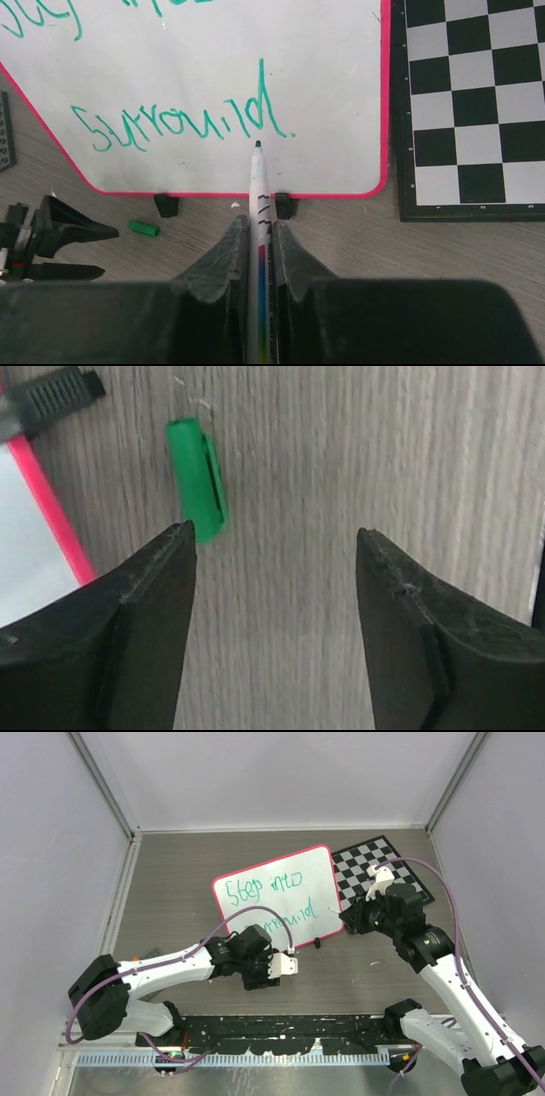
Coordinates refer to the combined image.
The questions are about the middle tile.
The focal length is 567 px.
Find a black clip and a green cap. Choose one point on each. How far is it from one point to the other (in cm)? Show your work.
Black clip: pixel (37, 403), depth ≈ 15.8 cm
Green cap: pixel (197, 478), depth ≈ 18.7 cm
Difference in the image plane ≈ 4.6 cm
Depth difference = 18.7 − 15.8 = 2.9 cm
Straight-line distance = √(difference in the image plane² + depth difference²) = √(4.6² + 2.9²) = 5.4 cm
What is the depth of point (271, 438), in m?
0.190
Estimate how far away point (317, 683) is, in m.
0.217
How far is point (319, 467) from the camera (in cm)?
19.2
